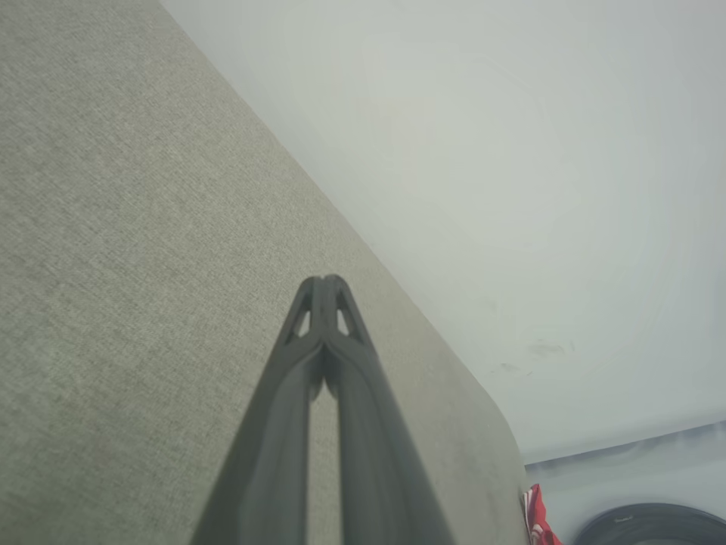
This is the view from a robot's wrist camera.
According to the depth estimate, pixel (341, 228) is 427 mm from the camera.
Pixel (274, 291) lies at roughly 263 mm from the camera.
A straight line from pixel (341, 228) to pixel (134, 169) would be 247 mm long.
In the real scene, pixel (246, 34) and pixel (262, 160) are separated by 281 mm, point to point.
